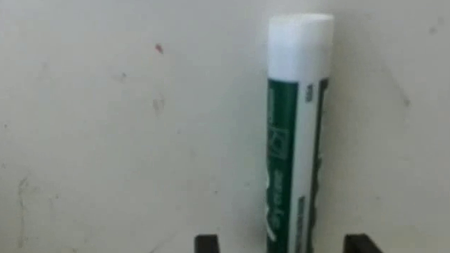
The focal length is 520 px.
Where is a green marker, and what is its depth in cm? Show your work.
Pixel: (289, 174)
Endpoints: (266, 180), (318, 184)
Size in the image = √((318 - 266)² + (184 - 180)²) = 52 px
Real size ≈ 1.7 cm
Distance = focal length × real size / size in the image = 520 × 1.7 / 52 = 17.0 cm
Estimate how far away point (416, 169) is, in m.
0.180
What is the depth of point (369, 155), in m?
0.177
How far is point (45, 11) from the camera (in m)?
0.154
